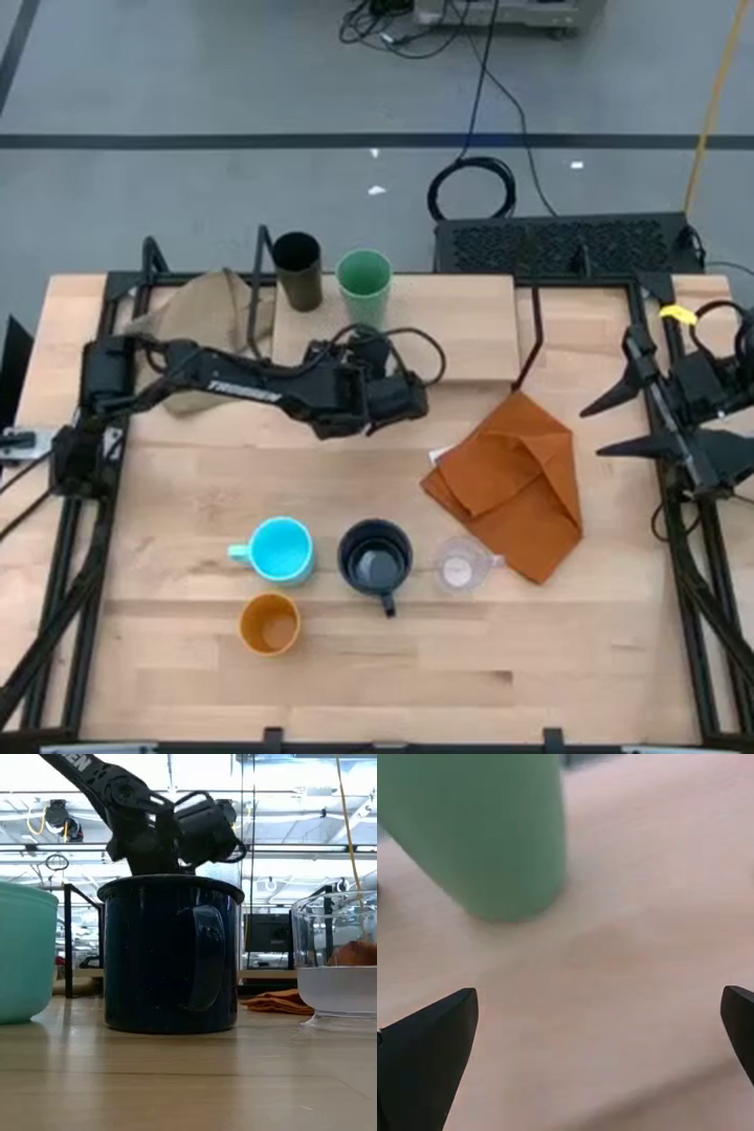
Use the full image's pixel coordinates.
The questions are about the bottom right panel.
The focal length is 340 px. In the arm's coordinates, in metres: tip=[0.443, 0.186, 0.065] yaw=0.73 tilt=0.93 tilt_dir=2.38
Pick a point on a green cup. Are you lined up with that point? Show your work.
Green cup: pixel (469, 826)
Spot straight below the gripper: (604, 1027)
Gap right in the picture ≈ -0.037 m
Gap up in the picture ≈ 0.045 m
Picture right, in the arm's axes = (cos(yaw), sin(yaw)) = (cos(0.73), sin(0.73)) = (0.745, 0.667)
Picture up, in the arm's axes = (-sin(yaw), cos(yaw)) = (-0.667, 0.745)
Move = gap right × picture right + gap up × picture up = -0.037 × (0.745, 0.667) + 0.045 × (-0.667, 0.745) = (-0.058, 0.009) m
Target = tip + move = (0.443, 0.186) + (-0.058, 0.009) = (0.385, 0.195) m
Length of the move = √((-0.058)² + 0.009²) = 0.059 m
Lined up (within 0.02 m)? 0.059 ≥ 0.02, so no
